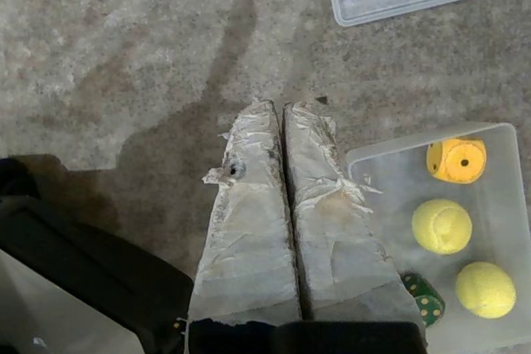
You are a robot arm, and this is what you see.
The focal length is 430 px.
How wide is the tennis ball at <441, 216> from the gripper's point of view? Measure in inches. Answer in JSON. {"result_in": 2.6}
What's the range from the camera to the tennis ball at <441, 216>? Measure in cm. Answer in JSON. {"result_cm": 49.2}
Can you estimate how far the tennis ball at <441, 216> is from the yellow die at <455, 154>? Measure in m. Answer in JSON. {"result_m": 0.074}
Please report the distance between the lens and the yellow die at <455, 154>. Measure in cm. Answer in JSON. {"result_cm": 47.7}
